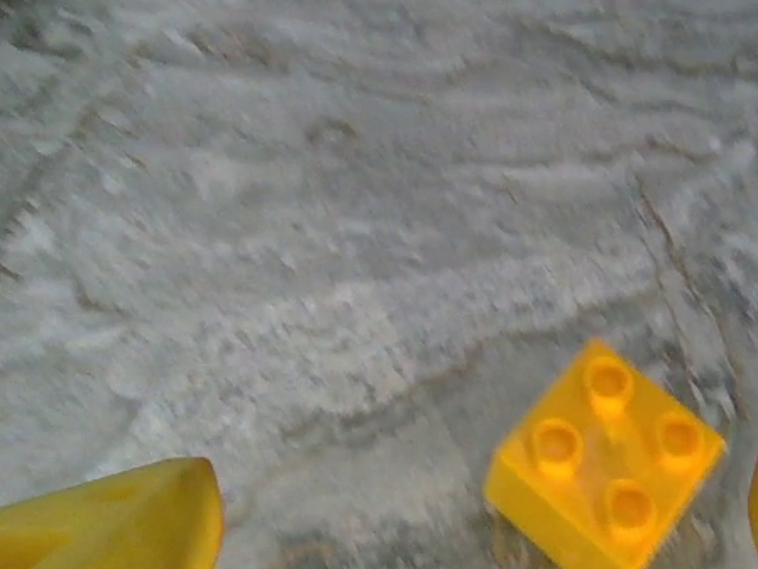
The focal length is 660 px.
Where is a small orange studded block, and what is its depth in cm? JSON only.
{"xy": [608, 464], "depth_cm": 12.0}
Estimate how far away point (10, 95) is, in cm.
20.7
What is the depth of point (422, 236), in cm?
19.0
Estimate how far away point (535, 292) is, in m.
0.183
